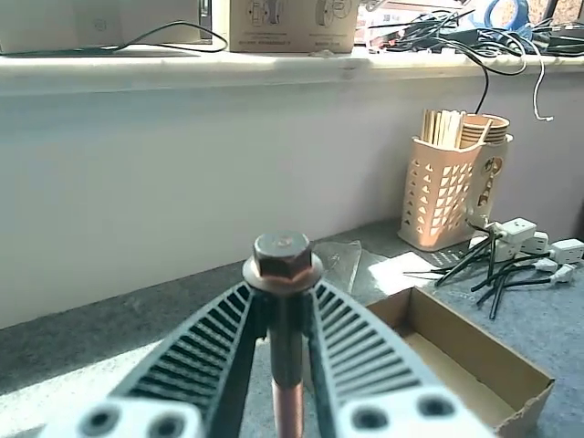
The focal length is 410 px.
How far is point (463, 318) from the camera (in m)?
0.39
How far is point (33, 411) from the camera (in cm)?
34.6
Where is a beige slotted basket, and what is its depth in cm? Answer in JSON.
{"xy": [451, 182], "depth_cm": 58.1}
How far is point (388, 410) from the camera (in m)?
0.08
